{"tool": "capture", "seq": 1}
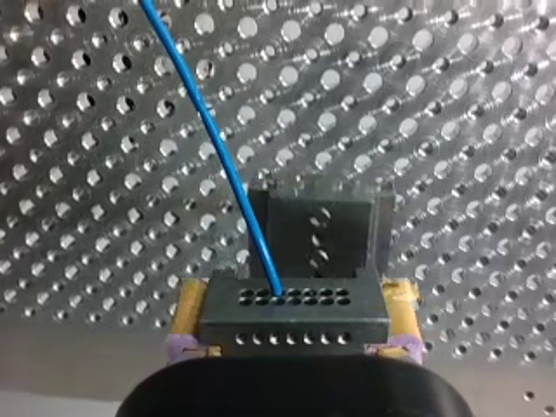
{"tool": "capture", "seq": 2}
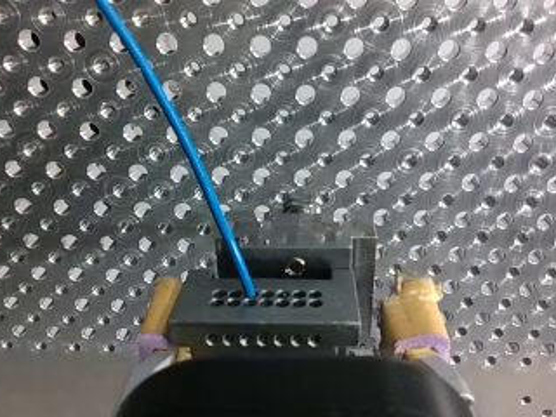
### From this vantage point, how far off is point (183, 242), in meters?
about 0.27 m

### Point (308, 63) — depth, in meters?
about 0.23 m

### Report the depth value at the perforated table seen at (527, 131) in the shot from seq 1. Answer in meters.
about 0.25 m

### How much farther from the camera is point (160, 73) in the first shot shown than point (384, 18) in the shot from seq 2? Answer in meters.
0.04 m

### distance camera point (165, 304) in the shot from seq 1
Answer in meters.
about 0.31 m

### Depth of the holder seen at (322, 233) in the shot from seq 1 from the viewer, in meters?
about 0.15 m

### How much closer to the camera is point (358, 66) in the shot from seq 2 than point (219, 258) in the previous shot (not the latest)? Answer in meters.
0.07 m

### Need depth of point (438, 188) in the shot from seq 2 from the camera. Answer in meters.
about 0.25 m

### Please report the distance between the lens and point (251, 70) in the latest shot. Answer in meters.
about 0.23 m

